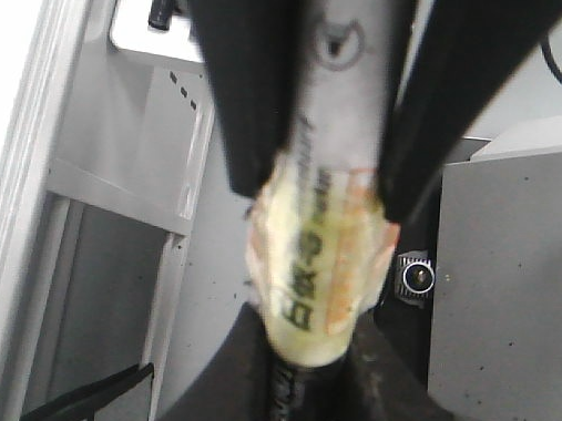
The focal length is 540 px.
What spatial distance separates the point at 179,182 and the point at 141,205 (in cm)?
13.1

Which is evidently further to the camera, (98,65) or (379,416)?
(98,65)

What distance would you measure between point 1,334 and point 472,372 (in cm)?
60.3

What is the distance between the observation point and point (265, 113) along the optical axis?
0.067 metres

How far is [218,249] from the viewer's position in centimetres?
105.3

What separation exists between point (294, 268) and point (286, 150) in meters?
0.020

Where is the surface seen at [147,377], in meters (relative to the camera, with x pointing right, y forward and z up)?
(-0.138, 0.587, -0.173)

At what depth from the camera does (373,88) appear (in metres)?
0.066

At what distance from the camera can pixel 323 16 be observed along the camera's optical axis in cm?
6.1

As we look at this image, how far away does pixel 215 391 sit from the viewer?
0.262ft

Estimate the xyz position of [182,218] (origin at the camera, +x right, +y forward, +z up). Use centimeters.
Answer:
(-11.0, 61.9, -0.9)

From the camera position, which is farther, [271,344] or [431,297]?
[431,297]

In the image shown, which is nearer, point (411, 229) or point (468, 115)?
point (468, 115)

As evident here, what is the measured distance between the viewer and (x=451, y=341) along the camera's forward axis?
761mm

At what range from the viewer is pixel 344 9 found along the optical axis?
60mm

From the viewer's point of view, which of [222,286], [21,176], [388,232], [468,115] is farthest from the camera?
[222,286]

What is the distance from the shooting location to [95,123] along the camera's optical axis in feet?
1.240

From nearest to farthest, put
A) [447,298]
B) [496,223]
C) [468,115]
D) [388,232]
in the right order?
1. [468,115]
2. [388,232]
3. [496,223]
4. [447,298]

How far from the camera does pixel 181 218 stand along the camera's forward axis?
2.015 feet

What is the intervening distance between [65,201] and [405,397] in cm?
30.7

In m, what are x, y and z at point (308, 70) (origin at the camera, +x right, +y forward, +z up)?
(0.003, 0.066, 0.017)

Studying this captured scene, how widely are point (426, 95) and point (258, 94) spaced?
19mm

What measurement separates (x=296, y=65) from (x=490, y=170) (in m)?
0.717
